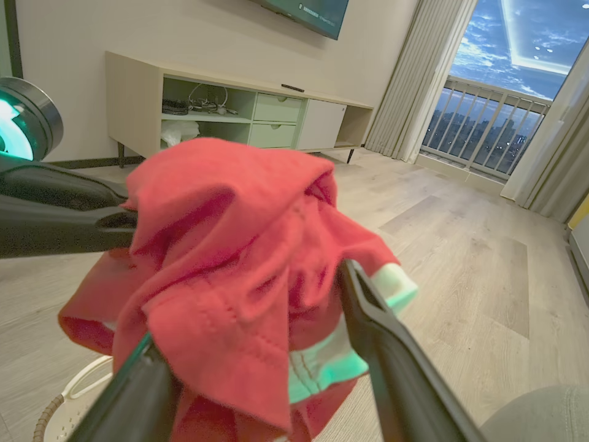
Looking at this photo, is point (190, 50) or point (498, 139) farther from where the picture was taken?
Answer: point (498, 139)
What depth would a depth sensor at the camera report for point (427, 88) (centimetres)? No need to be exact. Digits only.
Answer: 324
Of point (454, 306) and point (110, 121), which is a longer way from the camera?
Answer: point (110, 121)
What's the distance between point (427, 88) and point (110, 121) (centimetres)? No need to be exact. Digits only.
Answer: 306
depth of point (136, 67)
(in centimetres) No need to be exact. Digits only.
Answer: 114
